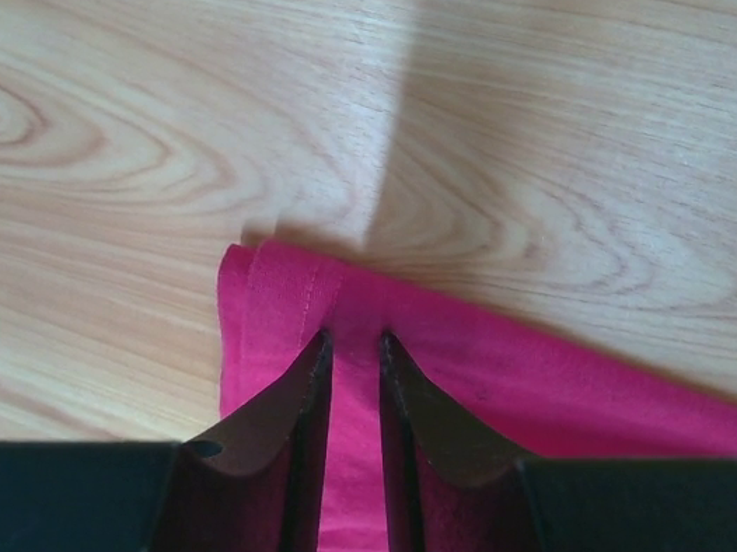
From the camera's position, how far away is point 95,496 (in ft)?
0.102

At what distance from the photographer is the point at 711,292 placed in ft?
0.401

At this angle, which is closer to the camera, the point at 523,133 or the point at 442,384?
the point at 523,133

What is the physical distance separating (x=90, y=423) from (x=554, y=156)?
0.629 feet

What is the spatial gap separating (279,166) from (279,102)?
0.015 meters

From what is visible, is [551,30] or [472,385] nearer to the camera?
[551,30]

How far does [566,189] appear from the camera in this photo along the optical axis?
118 millimetres

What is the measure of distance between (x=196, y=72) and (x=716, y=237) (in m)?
0.120

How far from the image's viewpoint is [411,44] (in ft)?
0.364

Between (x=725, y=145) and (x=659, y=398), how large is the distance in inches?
2.48

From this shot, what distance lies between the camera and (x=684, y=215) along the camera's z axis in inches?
4.53

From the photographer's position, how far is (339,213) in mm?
135

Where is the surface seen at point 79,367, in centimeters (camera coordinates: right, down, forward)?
(-10.3, 3.3, 19.1)

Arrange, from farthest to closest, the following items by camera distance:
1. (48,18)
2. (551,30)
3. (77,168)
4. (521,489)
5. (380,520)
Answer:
(380,520) > (77,168) > (48,18) > (551,30) > (521,489)

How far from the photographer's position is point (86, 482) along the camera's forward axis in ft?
0.104

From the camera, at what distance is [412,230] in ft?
0.434

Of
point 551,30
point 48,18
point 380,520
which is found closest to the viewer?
point 551,30

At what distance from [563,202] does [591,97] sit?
2.3cm

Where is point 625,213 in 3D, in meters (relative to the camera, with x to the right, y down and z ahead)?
(0.055, -0.013, 0.118)

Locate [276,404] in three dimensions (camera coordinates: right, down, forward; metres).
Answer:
(-0.016, 0.022, 0.094)

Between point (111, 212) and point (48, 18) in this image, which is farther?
point (111, 212)

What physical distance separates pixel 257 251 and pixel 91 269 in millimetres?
61

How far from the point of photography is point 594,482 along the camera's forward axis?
32mm
